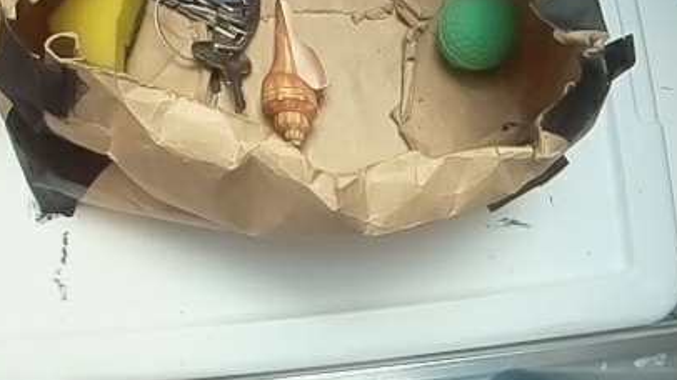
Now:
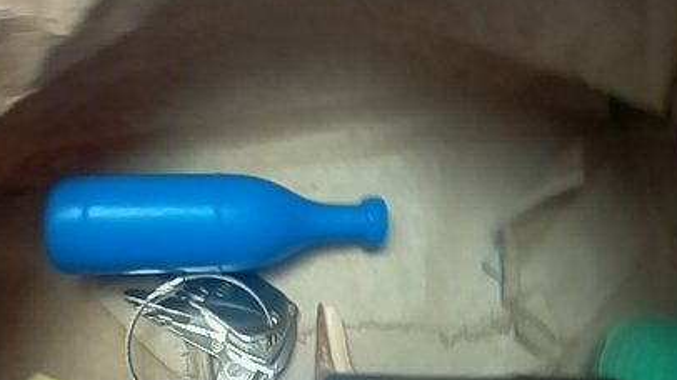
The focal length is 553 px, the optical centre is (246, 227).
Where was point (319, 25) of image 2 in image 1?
out of view
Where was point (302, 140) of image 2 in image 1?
out of view
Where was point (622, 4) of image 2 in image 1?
out of view
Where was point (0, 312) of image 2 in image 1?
[56, 4]
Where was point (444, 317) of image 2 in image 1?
[354, 5]
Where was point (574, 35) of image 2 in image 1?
out of view
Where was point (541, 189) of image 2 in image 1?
out of view
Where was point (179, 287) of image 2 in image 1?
out of view
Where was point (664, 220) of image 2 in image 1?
out of view
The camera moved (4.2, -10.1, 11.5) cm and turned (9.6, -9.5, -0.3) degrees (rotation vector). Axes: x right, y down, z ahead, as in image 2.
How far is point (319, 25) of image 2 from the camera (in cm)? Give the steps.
In image 1: out of view, so can't triangulate
Depth by eye ≈ 18.0 cm
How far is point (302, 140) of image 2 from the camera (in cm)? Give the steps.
In image 1: out of view, so can't triangulate
Depth by eye ≈ 20.5 cm
